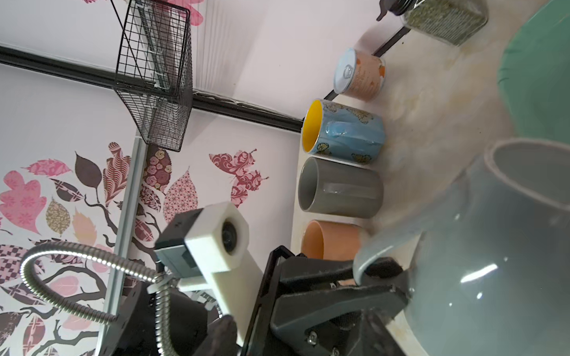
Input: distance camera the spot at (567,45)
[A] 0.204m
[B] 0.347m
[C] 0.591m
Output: A
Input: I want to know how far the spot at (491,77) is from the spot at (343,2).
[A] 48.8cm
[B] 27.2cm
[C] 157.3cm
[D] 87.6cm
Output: B
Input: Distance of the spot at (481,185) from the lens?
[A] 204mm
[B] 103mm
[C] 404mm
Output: B
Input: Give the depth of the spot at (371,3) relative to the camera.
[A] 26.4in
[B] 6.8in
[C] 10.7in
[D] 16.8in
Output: D
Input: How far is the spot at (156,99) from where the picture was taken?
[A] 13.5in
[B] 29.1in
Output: B
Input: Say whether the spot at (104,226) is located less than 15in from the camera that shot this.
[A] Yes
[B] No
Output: B
